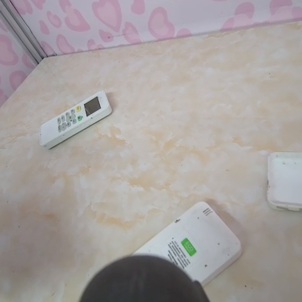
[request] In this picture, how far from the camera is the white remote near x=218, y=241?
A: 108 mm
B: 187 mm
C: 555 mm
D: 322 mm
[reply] B
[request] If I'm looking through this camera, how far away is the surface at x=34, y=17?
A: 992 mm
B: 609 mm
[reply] B
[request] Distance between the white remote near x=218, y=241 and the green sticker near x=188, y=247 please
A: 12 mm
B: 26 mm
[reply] B
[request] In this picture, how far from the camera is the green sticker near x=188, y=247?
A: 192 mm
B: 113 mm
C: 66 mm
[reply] A
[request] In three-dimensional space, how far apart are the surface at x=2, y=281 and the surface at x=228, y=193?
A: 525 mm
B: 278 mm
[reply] B
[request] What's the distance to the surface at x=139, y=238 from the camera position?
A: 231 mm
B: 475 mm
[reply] A
